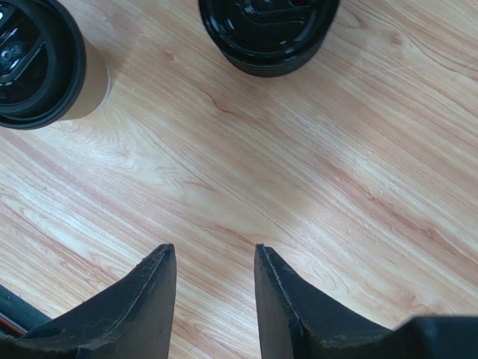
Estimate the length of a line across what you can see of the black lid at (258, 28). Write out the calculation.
True size ≈ 7.8 cm
Opposite edges: (206, 28), (328, 28)
Apparent size = 328 - 206 = 122 px
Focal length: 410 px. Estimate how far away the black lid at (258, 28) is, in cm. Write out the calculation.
Distance from the camera = focal length · true size / apparent size = 410 · 7.8 / 122 = 26.2 cm
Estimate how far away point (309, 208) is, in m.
0.348
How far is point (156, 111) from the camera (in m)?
0.350
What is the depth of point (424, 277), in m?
0.346
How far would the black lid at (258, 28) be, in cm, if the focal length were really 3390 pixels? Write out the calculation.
Distance from the camera = focal length · true size / apparent size = 3390 · 7.8 / 122 = 216.7 cm
